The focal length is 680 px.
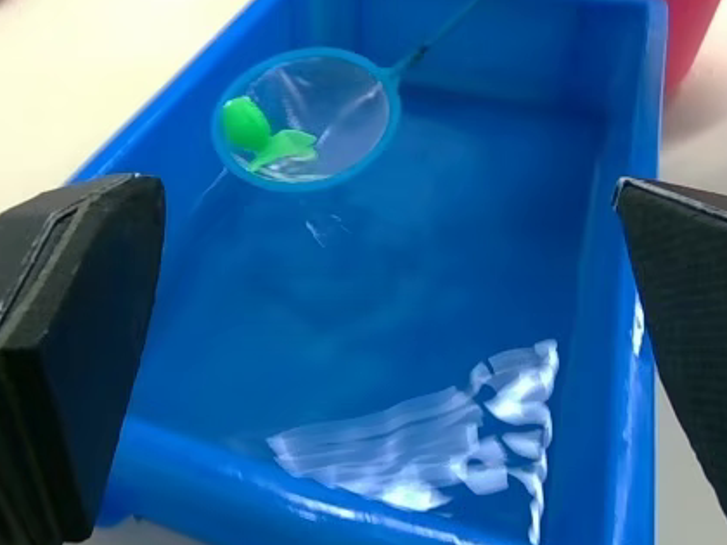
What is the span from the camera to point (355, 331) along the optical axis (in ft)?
0.832

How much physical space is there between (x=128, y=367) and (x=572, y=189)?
10.21 inches

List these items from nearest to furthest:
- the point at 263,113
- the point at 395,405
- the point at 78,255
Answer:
the point at 78,255 → the point at 395,405 → the point at 263,113

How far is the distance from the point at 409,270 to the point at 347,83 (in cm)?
8.6

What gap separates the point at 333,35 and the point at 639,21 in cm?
16.3

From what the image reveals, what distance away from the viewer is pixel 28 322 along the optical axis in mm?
58

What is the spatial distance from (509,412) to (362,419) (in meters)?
0.049

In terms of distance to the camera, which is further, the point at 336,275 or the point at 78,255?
the point at 336,275

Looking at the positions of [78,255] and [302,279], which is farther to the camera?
[302,279]

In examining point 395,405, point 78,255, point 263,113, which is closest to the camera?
point 78,255

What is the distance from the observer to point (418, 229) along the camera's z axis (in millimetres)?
288

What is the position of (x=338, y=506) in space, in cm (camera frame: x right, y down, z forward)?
(-0.6, 5.2, 15.3)

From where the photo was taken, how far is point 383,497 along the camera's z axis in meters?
0.211

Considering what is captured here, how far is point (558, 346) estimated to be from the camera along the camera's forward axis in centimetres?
24.5

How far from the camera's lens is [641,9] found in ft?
0.906

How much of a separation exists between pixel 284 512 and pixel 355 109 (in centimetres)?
17.7

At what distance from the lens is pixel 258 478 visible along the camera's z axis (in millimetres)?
159

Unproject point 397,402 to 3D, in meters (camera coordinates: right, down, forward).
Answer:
(0.011, 0.043, 0.232)

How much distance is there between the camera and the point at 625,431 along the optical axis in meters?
0.157

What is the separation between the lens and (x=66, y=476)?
0.066 meters

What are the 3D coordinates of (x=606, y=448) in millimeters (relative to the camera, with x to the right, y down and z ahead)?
(56, 41, 160)

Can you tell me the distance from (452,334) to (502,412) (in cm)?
3.5

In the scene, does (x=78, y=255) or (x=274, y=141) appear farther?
(x=274, y=141)
